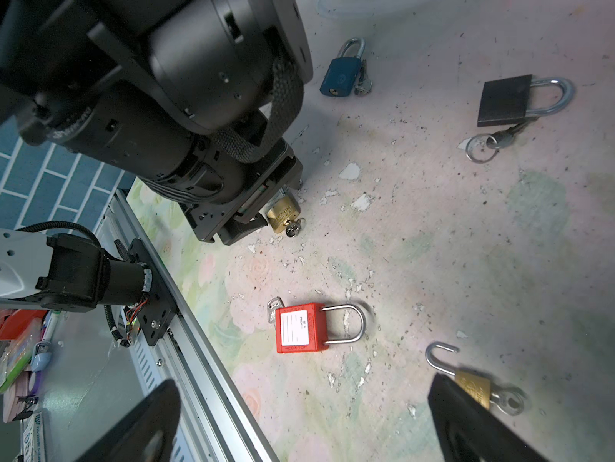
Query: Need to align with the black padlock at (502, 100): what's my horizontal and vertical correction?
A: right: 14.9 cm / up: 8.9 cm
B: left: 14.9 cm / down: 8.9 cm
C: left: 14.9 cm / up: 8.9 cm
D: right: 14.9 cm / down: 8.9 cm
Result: A: right: 14.9 cm / up: 8.9 cm
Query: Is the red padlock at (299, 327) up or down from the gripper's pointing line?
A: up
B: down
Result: B: down
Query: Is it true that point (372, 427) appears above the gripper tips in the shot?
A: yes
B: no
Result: B: no
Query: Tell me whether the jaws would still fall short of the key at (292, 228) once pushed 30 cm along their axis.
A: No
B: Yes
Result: A: No
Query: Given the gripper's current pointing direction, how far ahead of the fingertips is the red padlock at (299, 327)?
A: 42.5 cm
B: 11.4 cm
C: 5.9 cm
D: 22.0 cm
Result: B: 11.4 cm
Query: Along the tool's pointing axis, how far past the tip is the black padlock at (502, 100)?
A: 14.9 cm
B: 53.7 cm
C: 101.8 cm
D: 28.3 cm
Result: A: 14.9 cm
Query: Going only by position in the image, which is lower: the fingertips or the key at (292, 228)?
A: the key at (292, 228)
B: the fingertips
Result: B: the fingertips
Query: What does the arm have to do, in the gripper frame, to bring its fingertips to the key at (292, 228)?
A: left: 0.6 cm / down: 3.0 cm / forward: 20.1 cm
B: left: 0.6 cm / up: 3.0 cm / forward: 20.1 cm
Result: A: left: 0.6 cm / down: 3.0 cm / forward: 20.1 cm
